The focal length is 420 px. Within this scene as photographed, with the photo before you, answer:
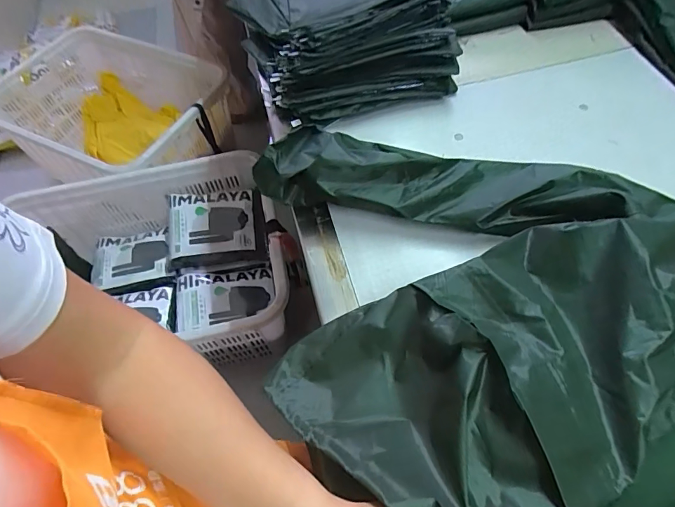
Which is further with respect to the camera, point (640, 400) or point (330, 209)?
point (330, 209)

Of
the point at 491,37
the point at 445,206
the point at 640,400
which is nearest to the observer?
the point at 640,400

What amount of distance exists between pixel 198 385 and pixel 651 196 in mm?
616

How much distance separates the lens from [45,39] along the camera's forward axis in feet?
5.670

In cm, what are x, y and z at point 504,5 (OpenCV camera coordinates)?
(32.7, -48.5, 81.8)

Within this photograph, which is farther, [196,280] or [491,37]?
[196,280]

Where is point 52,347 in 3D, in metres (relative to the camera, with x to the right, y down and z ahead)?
(-0.178, 0.059, 0.261)

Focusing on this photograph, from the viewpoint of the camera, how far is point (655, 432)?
412 millimetres

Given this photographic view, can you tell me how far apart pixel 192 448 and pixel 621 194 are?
52.2cm

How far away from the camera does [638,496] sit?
39.4 centimetres

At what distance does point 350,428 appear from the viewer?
1.357 feet

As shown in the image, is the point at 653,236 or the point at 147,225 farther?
the point at 147,225

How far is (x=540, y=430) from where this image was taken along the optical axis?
0.358 meters

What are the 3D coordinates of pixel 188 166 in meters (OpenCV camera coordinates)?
(-0.438, -0.257, 1.225)

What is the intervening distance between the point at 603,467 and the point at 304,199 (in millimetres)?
443

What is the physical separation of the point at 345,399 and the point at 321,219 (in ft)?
0.828

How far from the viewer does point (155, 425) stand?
29.2 centimetres

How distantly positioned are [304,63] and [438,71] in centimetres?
22.2

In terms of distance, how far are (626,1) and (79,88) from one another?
1801 millimetres

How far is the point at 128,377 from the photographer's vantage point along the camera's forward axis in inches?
11.26

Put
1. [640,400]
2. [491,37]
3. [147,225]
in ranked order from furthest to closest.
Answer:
[147,225], [491,37], [640,400]

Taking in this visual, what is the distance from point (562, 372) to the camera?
390 millimetres

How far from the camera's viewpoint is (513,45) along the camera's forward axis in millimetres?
811
